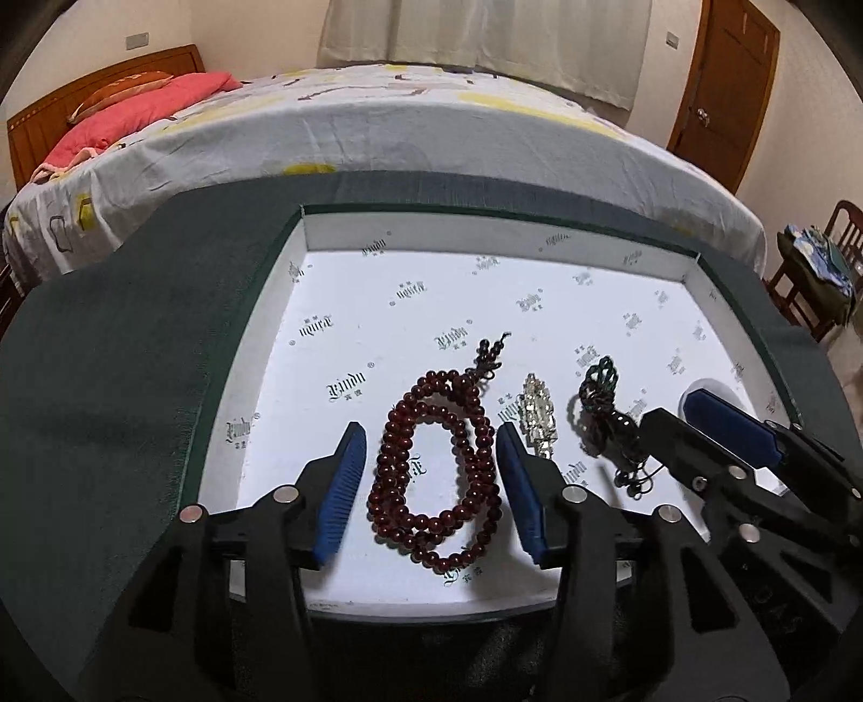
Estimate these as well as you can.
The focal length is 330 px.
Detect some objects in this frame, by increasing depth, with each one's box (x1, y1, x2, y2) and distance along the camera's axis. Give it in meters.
red bead necklace: [367, 333, 510, 575]; 0.106 m
dark bead bracelet: [579, 356, 658, 500]; 0.134 m
silver rhinestone hair clip: [518, 373, 558, 459]; 0.141 m
bed: [3, 46, 766, 291]; 0.340 m

